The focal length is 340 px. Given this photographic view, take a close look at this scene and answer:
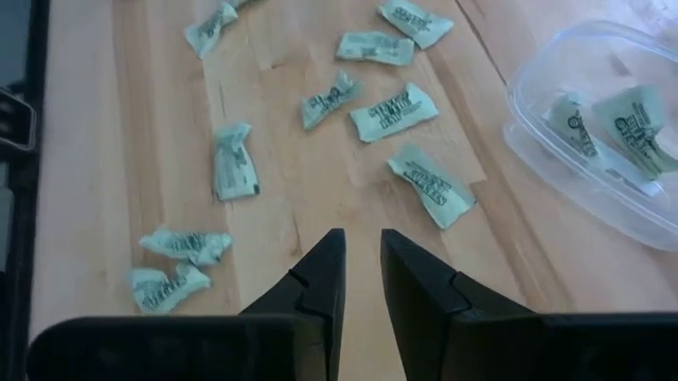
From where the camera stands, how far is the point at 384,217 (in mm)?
228

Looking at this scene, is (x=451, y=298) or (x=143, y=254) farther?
(x=143, y=254)

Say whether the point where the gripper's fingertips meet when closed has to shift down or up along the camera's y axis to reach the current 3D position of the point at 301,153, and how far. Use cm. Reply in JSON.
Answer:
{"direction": "up", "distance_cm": 4.4}

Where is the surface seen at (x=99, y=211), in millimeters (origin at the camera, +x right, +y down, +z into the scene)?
(-174, 16, 251)

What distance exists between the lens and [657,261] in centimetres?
20.1

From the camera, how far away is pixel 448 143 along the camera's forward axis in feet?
0.795

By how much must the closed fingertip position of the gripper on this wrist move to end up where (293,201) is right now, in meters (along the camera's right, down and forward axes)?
(-0.040, -0.010, 0.129)

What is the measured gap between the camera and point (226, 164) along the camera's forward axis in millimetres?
245

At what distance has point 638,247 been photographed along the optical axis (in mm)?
205

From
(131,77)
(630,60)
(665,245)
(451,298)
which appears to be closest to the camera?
(451,298)

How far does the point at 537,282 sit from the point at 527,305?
0.016m

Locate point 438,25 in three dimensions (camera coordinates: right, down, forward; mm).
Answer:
(82, -131, 277)

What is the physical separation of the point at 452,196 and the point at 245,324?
0.682ft

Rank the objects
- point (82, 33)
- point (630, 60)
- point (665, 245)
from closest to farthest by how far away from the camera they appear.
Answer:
point (665, 245), point (630, 60), point (82, 33)

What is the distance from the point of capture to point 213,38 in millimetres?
295

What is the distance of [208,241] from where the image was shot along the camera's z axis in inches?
8.95

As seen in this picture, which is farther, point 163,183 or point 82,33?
point 82,33

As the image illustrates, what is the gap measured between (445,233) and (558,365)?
18.9cm

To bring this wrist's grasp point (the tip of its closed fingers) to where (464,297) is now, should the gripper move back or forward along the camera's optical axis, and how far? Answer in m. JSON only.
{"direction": "back", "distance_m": 0.044}

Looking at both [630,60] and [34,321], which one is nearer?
[34,321]

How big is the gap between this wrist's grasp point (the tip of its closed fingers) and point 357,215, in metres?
0.121

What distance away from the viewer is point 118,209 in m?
0.250

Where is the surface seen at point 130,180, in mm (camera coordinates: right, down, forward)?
(-154, -6, 257)

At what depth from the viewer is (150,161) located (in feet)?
0.859

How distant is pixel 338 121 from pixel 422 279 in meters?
0.198

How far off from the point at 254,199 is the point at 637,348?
225 millimetres

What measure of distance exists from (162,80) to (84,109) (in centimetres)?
7.0
